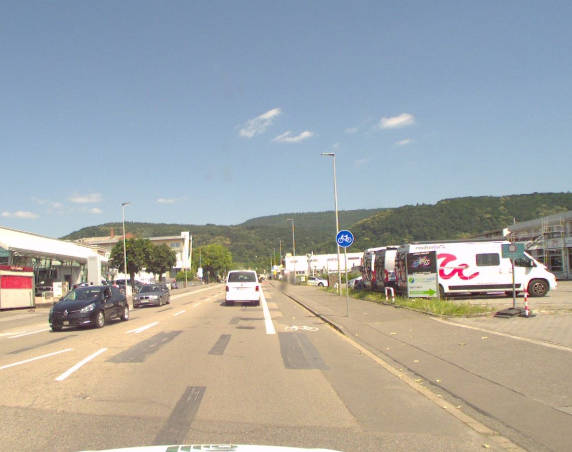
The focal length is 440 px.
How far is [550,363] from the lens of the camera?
7.42 m

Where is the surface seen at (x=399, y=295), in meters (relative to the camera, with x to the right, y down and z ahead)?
(4.59, 3.00, 19.93)

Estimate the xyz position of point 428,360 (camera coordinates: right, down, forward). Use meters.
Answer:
(2.41, 2.37, 8.28)

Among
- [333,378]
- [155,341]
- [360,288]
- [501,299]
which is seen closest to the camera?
[333,378]

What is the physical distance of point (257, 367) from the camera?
7.69m

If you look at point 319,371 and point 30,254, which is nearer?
point 319,371

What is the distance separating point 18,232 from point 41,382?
160ft

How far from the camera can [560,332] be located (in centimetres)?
1020

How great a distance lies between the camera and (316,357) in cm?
891

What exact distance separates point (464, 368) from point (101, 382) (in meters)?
5.71

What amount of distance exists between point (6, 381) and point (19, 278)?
77.1 feet

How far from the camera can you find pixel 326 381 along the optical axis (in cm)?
684

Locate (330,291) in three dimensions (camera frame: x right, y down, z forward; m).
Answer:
(2.98, 4.85, 33.65)

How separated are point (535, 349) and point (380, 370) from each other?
2808 millimetres

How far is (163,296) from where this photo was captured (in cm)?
2640

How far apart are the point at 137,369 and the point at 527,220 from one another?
2351 inches

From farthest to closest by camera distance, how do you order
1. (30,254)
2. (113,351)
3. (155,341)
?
(30,254) > (155,341) > (113,351)

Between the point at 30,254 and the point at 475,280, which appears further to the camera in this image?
the point at 30,254

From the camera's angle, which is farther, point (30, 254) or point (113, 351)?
point (30, 254)

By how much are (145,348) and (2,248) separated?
1271 inches

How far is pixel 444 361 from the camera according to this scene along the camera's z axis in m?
8.13

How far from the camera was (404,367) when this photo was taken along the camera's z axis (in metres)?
7.94

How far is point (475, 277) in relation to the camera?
2019 centimetres
